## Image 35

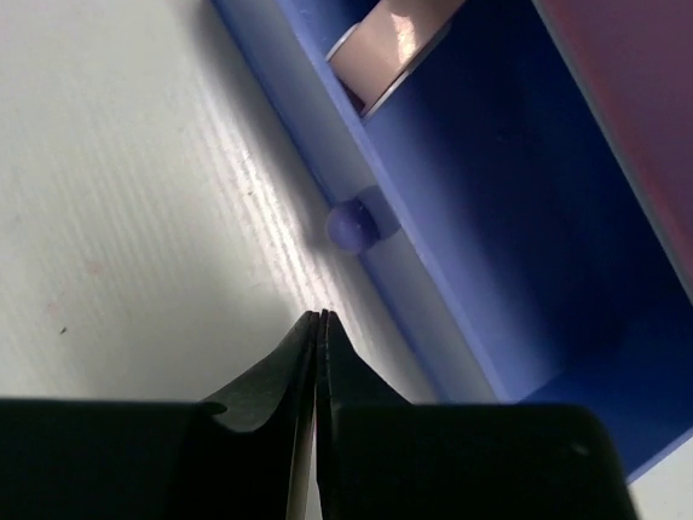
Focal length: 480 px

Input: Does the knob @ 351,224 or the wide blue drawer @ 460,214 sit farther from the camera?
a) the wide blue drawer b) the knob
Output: a
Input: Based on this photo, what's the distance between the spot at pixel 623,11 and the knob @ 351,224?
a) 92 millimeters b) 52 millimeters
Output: a
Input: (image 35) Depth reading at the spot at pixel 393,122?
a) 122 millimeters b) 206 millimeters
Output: b
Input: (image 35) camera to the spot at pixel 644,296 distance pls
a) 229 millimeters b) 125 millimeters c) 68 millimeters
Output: a
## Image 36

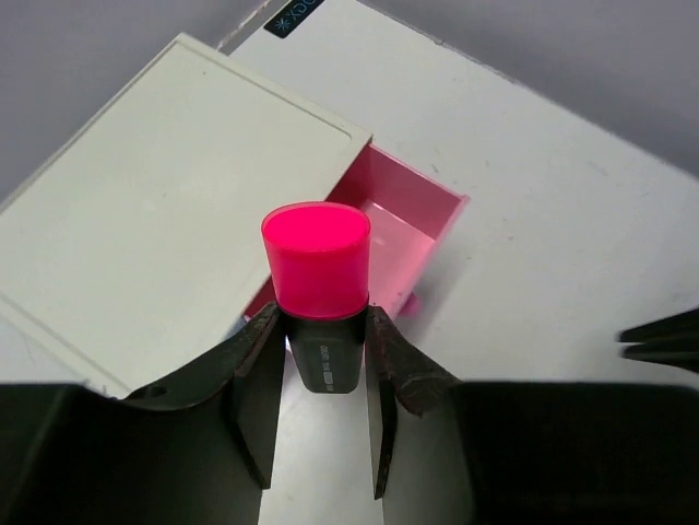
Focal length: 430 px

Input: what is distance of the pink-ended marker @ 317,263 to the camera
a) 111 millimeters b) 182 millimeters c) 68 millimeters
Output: a
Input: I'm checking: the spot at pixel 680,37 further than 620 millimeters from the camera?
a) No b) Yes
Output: a
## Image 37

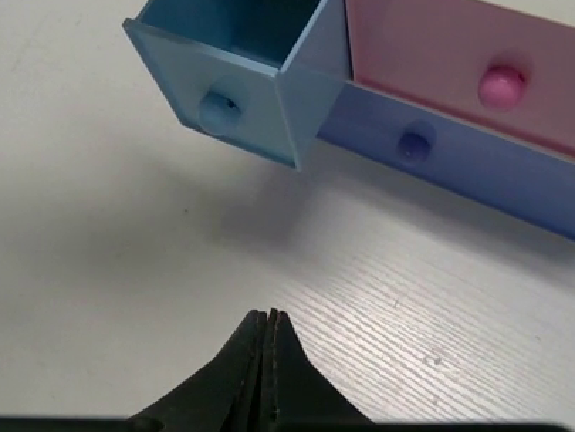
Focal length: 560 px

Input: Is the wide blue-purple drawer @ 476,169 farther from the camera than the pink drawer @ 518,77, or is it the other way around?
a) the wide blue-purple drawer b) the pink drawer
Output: a
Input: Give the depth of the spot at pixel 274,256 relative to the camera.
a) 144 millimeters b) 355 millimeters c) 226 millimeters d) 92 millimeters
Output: b
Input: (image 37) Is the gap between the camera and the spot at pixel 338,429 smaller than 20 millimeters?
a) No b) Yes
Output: a
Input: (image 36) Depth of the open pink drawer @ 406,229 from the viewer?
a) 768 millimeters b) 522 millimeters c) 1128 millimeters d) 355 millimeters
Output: d
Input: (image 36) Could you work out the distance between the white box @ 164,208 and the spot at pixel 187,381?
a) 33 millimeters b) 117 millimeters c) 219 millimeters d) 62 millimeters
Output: c
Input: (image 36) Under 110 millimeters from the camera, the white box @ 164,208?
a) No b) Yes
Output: a
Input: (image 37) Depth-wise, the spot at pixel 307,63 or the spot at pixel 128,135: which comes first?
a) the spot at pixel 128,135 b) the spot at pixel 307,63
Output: b
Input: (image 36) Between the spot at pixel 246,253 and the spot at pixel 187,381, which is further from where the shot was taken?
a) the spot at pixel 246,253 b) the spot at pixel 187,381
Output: a
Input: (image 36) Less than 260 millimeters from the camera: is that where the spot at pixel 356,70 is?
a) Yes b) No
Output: b
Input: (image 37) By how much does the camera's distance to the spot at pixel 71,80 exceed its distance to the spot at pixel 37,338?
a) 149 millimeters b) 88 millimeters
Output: b
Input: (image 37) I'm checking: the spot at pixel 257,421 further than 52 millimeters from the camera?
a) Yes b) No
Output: a
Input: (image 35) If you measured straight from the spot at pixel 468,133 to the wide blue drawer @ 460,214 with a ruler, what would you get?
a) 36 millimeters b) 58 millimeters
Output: a
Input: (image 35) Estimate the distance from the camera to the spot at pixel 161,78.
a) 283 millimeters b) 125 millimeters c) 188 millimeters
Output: c
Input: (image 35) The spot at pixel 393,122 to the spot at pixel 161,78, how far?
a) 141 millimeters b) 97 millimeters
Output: b
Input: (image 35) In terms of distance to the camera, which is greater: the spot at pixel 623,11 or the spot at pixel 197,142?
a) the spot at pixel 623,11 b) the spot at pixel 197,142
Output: b
